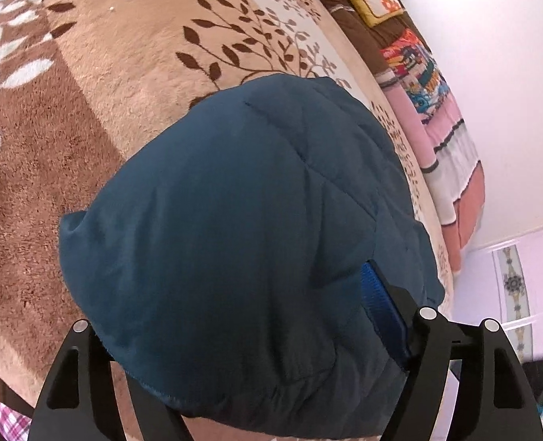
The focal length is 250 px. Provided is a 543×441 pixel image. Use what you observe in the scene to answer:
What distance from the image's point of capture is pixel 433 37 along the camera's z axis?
83.6 cm

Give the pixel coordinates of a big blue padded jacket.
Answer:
(242,252)

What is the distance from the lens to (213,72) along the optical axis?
183 mm

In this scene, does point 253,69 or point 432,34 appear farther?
point 432,34

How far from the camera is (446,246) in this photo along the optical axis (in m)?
1.031

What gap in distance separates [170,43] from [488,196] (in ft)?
6.728

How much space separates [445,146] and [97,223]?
4.245 feet

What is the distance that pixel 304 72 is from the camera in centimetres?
30.7

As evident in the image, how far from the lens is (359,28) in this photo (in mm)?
631

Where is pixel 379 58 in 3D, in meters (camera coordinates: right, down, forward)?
(0.384, -0.581, 0.672)

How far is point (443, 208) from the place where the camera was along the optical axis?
0.929m

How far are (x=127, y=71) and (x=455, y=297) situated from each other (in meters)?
2.277

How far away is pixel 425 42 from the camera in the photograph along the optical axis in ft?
2.827

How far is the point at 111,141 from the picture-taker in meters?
0.116

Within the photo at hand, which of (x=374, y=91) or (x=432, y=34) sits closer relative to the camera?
(x=374, y=91)

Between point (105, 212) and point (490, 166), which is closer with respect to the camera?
point (105, 212)

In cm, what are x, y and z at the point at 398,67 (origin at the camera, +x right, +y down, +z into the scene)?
(49.0, -59.2, 71.4)

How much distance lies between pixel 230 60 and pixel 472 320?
6.996ft
